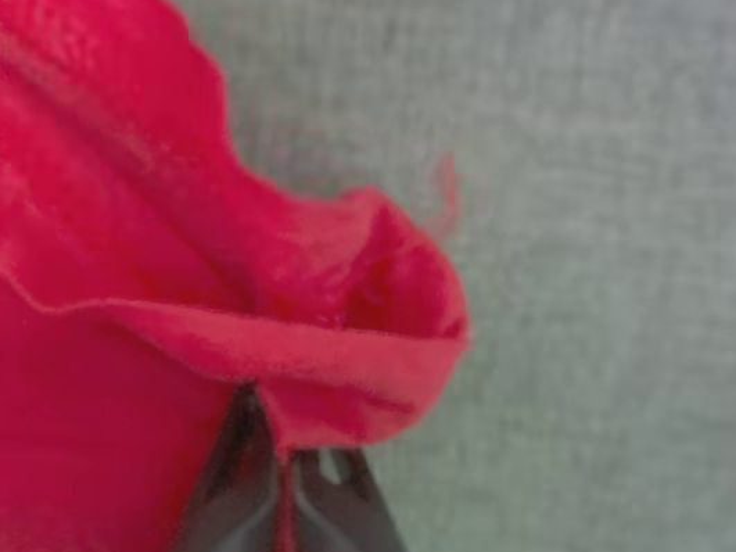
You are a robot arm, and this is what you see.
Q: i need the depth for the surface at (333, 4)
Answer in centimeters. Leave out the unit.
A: 8.9
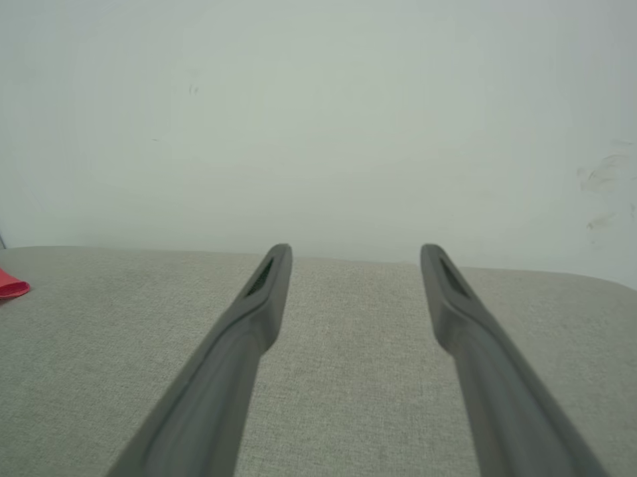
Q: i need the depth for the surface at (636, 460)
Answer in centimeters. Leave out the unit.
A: 19.5
